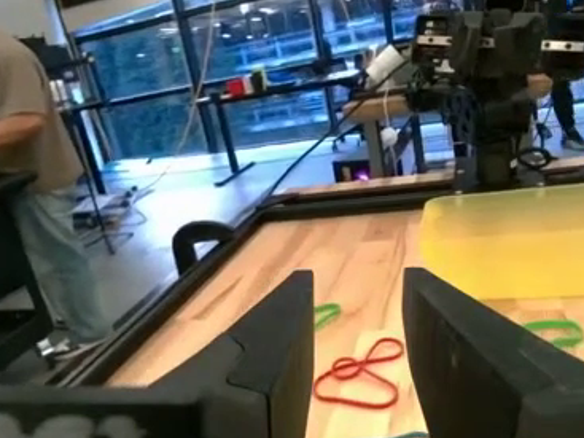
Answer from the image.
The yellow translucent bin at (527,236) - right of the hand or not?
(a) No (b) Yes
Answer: b
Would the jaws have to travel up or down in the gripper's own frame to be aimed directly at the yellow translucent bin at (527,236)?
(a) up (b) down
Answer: b
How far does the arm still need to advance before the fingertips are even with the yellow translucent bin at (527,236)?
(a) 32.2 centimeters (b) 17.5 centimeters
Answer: a
